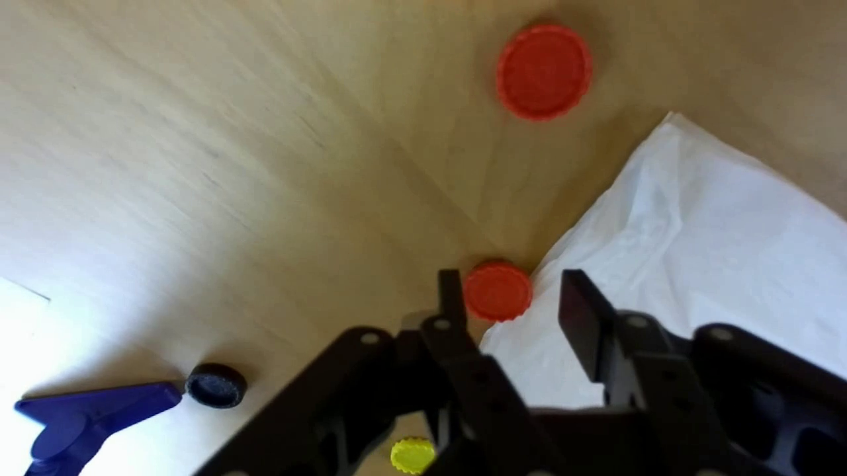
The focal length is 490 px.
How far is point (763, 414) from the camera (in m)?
0.11
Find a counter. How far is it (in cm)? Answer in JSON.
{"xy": [265, 166], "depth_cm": 19.6}
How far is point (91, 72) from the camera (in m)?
0.17
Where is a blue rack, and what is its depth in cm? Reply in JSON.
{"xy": [100, 406], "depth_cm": 26.5}
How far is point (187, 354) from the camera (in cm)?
26.3
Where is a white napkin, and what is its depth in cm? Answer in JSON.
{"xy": [721, 245], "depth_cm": 20.9}
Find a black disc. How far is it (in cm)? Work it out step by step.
Location: (216, 385)
Opposite edges: (189, 376), (244, 395)
Apparent span = √((244 − 189)² + (395 − 376)²) = 58 px
True span ≈ 3.1 cm
Distance = focal length × true span / apparent span = 490 × 3.1 / 58 = 26.2 cm
